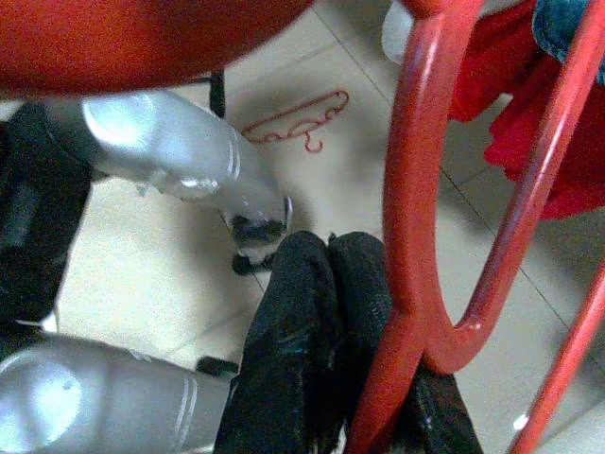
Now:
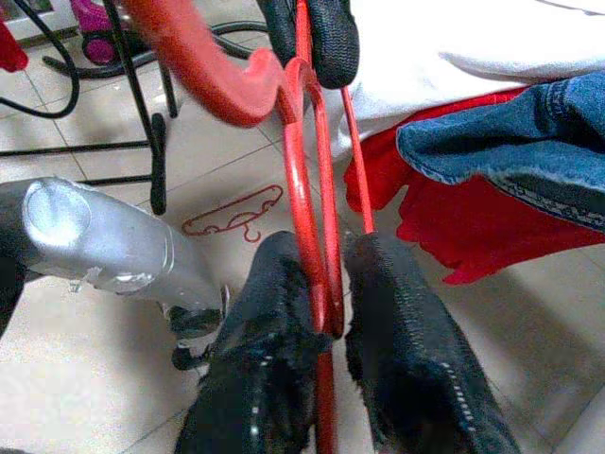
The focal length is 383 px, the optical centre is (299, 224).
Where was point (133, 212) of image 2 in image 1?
[198, 112]
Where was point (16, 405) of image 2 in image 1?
[98, 290]
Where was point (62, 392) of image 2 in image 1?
[135, 284]
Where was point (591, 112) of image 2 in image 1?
out of view
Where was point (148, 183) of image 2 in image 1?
[207, 86]
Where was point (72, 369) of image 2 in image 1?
[142, 265]
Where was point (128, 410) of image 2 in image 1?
[192, 307]
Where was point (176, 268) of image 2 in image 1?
[240, 175]
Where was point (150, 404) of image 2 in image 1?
[213, 303]
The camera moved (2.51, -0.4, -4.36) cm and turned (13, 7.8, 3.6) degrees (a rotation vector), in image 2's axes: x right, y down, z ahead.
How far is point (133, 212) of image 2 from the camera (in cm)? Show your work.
Match in image 1: (198, 112)
Lens distortion: small
With the camera's turn undone = (198, 112) rotated by (-13, -7.8, -3.6) degrees = (140, 207)
Parallax in x = 140 - 133 = 7 px, too small to triangulate
Estimated depth ≈ 43.5 cm
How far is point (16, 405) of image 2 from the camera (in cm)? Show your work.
Match in image 1: (98, 290)
Lens distortion: small
With the camera's turn undone = (98, 290) rotated by (-13, -7.8, -3.6) degrees = (15, 413)
Parallax in y = 413 - 405 = 8 px, too small to triangulate
Estimated depth ≈ 71.7 cm
